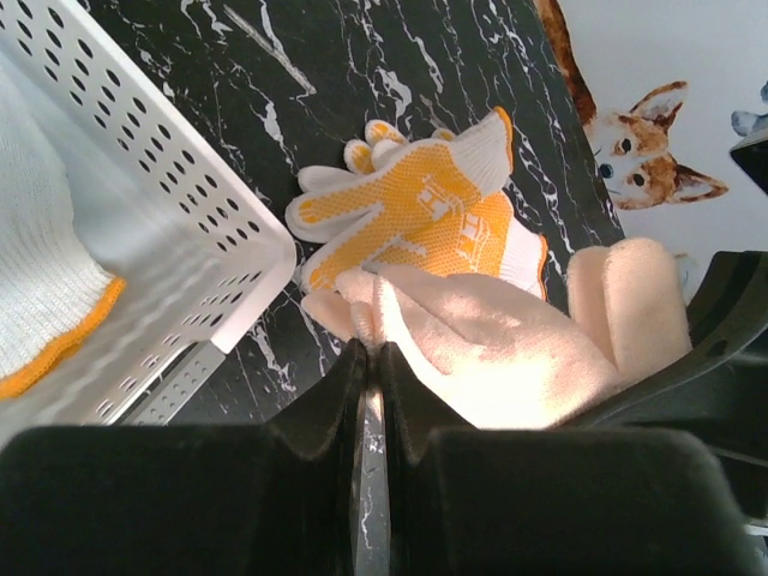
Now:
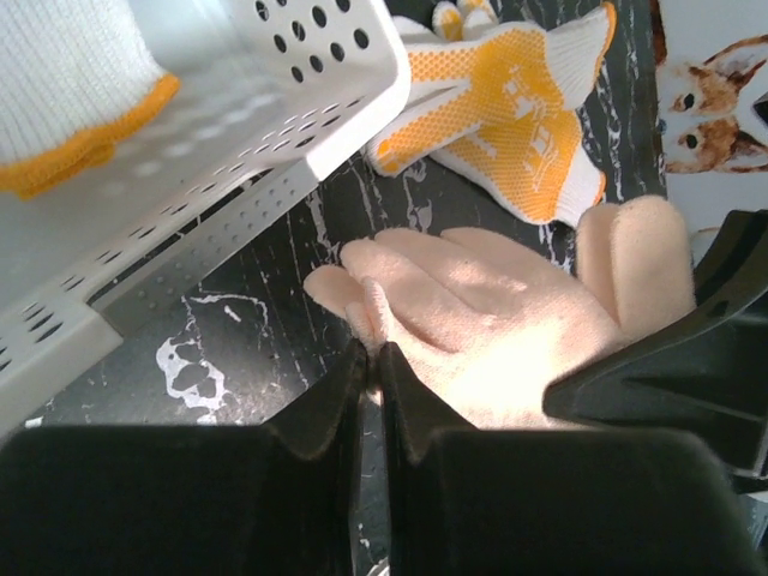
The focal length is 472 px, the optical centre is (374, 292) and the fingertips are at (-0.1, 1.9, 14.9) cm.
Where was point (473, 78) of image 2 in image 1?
[384, 200]
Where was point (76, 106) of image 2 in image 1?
[45, 324]
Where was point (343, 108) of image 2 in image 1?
[248, 281]
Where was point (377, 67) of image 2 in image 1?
[269, 245]
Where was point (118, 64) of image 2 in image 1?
[74, 283]
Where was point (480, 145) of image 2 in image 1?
[408, 248]
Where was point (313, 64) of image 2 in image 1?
[229, 240]
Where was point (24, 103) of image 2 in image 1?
[6, 334]
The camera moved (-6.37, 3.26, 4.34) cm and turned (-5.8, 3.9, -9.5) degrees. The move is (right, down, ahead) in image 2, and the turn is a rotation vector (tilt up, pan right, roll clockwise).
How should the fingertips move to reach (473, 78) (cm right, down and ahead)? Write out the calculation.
Same point in image 1: (384, 200)
Lens distortion: small
Without the rotation = (384, 200) rotated by (5.8, -3.9, 9.5) degrees = (371, 150)
Parallax in x = 371 - 473 = -102 px
Pixels from centre = 371 - 374 = -3 px
Depth = (focal length · move right - pixels from centre · move ahead) / parallax = (472 · (-6.37) - (-3) · 4.34) / (-102) = (-3006.64 - (-13.02)) / (-102) = -2993.62 / (-102) = 29.3 cm
Right of the camera = (x - centre x) · depth / focal length = (473 - 374) · 29.3 / 472 = 6.1 cm
Down from the camera = (y - centre y) · depth / focal length = (78 - 292) · 29.3 / 472 = -13.3 cm
From the fingertips = (right, down, depth) - fingertips = (6.1, -13.3, 29.3) - (-0.1, 1.9, 14.9) = (6.2, -15.2, 14.4) cm
If I closed now, would that point be between the fingertips? no
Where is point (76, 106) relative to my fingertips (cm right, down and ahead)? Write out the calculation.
Same point in image 1: (45, 324)
Lens distortion: small
Without the rotation = (45, 324) rotated by (5.8, -3.9, 9.5) degrees = (-3, 216)
Parallax in y = 216 - 106 = 110 px
Pixels from centre = 216 - 292 = -76 px
Depth = (focal length · move down - pixels from centre · move ahead) / parallax = (472 · 3.26 - (-76) · 4.34) / 110 = (1538.72 - (-329.84)) / 110 = 1868.56 / 110 = 17.0 cm
Right of the camera ≈ -10.9 cm
Down from the camera ≈ -6.8 cm
From the fingertips = (right, down, depth) - fingertips = (-10.9, -6.8, 17.0) - (-0.1, 1.9, 14.9) = (-10.8, -8.7, 2.1) cm
If I closed now, would that point be between the fingertips? no
